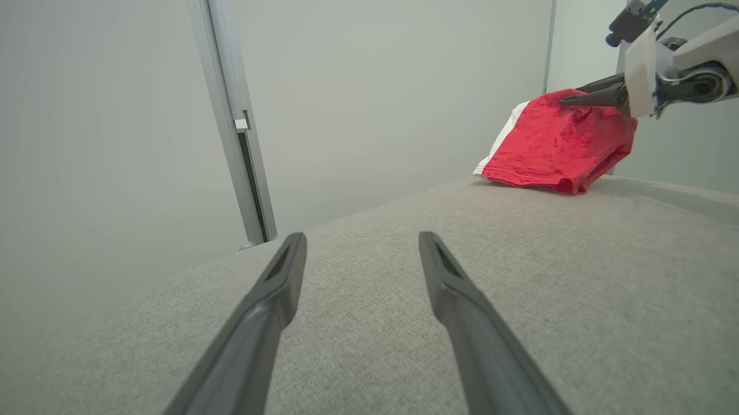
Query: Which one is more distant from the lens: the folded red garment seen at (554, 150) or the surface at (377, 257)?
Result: The folded red garment seen at (554, 150).
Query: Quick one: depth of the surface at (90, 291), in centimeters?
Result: Around 46.5 cm.
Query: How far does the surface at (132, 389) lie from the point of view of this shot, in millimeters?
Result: Around 145 mm.
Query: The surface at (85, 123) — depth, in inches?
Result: Around 16.0 in.
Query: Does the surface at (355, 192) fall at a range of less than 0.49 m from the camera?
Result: No.
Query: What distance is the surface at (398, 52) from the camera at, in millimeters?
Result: Around 655 mm.
